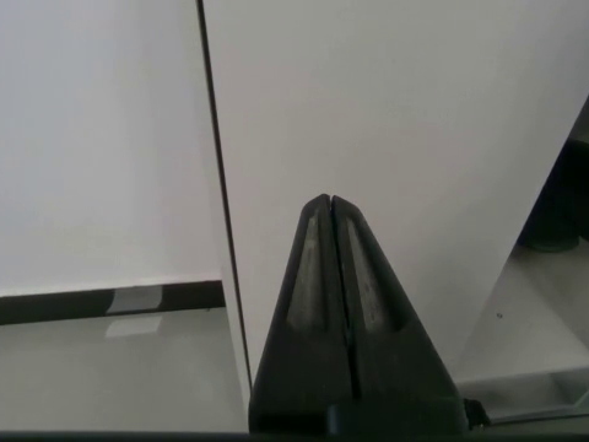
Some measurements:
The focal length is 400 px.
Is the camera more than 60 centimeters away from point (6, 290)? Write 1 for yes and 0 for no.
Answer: 1
